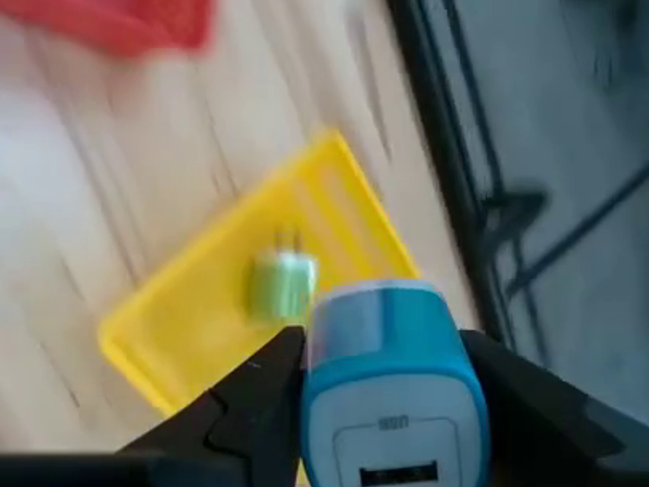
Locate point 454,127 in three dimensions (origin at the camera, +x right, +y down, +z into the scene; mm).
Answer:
(100, -89, 400)

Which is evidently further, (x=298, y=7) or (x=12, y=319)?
(x=298, y=7)

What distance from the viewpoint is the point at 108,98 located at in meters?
0.25

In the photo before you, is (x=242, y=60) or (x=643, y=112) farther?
(x=643, y=112)

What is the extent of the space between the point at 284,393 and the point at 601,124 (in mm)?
2893

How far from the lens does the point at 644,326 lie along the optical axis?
2750 millimetres

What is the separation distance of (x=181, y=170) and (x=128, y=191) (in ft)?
0.10

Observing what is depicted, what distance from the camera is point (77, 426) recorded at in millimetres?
232

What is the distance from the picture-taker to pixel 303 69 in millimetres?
330

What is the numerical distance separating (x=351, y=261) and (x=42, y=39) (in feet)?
0.61

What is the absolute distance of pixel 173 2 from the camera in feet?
0.81

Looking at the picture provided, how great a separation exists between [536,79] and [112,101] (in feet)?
7.39

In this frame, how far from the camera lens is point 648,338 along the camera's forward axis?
2772 millimetres

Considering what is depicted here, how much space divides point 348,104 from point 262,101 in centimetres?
6.9

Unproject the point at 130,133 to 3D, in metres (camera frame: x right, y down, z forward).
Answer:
(-0.095, -0.054, 0.258)

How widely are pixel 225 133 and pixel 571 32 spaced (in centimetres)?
258.2

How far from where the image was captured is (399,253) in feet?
0.95

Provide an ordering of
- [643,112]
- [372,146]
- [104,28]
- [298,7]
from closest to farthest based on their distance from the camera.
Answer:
[104,28] < [298,7] < [372,146] < [643,112]

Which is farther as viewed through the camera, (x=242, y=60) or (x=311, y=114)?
(x=311, y=114)

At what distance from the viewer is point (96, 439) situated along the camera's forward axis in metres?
0.24

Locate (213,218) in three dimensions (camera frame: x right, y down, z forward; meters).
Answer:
(-0.059, -0.013, 0.283)

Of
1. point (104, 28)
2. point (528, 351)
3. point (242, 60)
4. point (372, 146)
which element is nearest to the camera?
point (104, 28)

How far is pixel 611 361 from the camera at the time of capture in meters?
2.49
